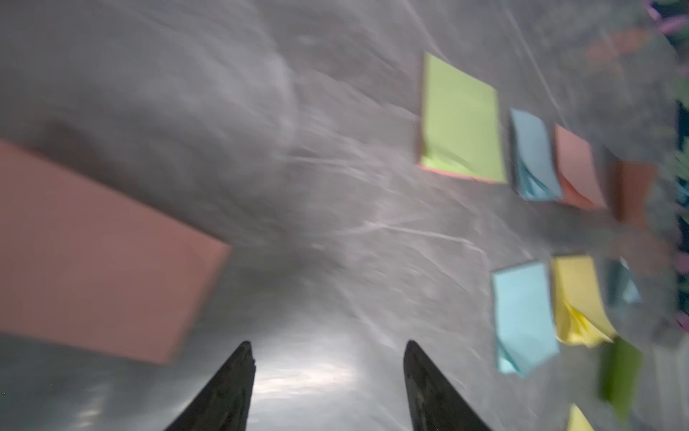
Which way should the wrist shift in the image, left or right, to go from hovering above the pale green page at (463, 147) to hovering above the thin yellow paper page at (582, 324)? Right
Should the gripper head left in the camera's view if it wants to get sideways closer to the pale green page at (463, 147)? No
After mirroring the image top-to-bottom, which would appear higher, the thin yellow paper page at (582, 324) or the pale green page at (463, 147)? The thin yellow paper page
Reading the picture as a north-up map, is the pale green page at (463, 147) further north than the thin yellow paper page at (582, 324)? Yes
